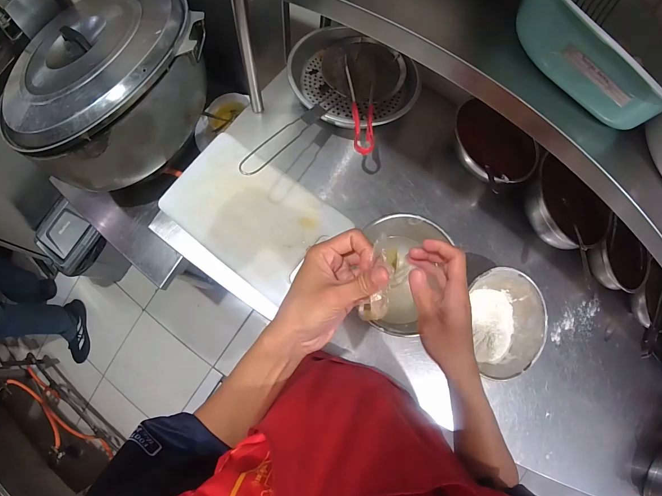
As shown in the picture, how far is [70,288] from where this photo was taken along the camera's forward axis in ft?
4.38

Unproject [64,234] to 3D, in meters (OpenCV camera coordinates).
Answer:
(-0.912, -0.045, 0.936)

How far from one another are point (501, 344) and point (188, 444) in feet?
1.72

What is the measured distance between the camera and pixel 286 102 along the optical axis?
0.70 m

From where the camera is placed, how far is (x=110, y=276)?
1.38 m

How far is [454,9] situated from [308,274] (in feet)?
1.25

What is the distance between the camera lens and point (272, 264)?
0.59m

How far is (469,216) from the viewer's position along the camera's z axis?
0.66m

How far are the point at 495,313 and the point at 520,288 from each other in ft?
0.22

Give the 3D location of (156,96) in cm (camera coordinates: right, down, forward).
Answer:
(-32.9, -28.7, 55.3)

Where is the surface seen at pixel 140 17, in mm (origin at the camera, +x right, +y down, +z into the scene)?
(-371, -457, 497)

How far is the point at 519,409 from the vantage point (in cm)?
56.7

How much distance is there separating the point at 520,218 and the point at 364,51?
483 millimetres

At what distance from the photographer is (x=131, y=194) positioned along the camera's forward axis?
81.1 cm

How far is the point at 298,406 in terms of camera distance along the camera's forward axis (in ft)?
1.09

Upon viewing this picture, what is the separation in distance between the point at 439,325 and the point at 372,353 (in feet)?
0.87

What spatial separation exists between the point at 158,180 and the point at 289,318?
0.69 metres

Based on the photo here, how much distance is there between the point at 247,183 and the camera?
2.036ft
